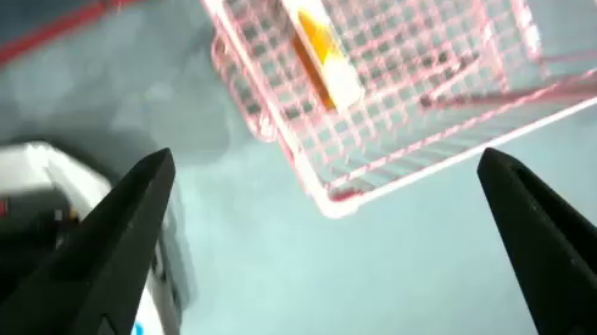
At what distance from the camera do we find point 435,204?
1.204 metres

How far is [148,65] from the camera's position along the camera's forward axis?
3.213 ft

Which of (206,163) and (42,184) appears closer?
(42,184)

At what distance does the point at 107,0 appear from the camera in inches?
35.36

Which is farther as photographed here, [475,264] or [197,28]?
[475,264]

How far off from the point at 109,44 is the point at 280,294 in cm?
81.8

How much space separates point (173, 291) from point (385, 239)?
63.8 cm

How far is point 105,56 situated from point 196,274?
2.043ft

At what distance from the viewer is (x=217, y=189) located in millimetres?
1088

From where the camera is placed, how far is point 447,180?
1190 millimetres

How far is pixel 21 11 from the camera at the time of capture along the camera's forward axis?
867 millimetres

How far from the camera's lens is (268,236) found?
3.749ft

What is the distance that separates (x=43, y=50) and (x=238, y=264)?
72.8cm

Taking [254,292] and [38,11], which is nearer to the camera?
[38,11]

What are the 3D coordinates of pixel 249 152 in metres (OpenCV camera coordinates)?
(-0.131, -0.037, 1.075)

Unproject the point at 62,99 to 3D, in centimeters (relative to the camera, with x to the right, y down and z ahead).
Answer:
(-57.0, -16.4, 96.9)

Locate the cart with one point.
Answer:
(455, 128)

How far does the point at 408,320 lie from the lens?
1319 mm
